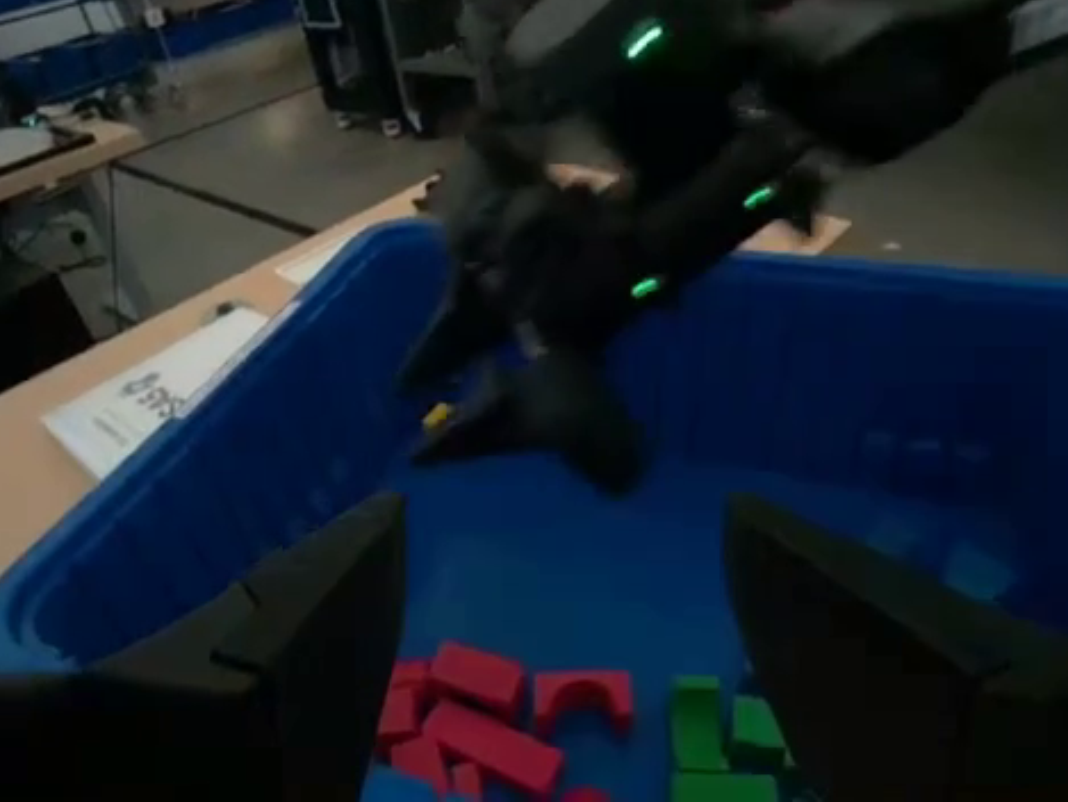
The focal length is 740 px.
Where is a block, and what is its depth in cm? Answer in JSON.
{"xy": [570, 691], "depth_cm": 48.3}
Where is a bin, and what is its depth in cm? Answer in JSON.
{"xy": [973, 413], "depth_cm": 50.5}
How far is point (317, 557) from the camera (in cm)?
8.2
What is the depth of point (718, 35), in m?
0.272
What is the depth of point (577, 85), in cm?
27.6
